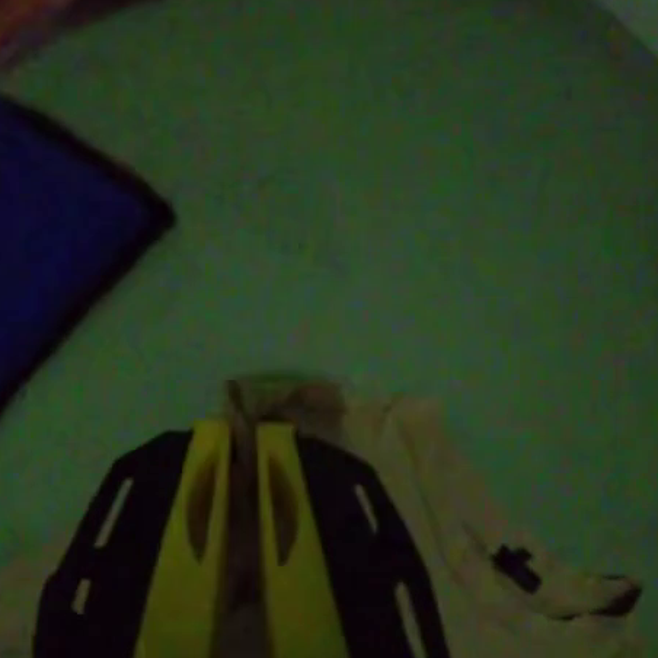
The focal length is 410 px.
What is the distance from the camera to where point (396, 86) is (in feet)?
1.47

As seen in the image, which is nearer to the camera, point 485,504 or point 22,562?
point 22,562

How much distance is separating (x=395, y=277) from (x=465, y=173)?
15.8 centimetres

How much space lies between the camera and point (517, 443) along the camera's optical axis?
11.93 inches

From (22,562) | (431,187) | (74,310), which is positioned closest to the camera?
(22,562)

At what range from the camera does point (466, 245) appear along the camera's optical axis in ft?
1.21

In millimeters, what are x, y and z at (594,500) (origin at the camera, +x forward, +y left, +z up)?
(298, -236, -128)

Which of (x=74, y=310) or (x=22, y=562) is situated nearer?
(x=22, y=562)

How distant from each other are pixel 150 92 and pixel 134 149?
9.6 cm

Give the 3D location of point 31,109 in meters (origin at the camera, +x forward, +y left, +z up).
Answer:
(0.347, 0.297, 0.260)

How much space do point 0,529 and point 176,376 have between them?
0.17 m

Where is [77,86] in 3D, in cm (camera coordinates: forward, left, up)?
(39.0, 26.7, 30.2)

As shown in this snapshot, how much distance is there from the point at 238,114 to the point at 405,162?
16.7 centimetres

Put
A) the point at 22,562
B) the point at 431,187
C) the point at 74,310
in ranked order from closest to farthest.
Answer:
1. the point at 22,562
2. the point at 74,310
3. the point at 431,187

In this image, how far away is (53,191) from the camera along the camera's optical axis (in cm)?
28.1

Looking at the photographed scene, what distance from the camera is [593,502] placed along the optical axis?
29.7 centimetres

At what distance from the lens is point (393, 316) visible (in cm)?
32.4

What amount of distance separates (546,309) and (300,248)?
0.22 meters

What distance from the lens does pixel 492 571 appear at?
25.7 centimetres

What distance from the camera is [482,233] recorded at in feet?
1.24

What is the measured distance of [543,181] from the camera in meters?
0.43

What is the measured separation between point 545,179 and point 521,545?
0.38 m

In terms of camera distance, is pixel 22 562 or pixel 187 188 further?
pixel 187 188
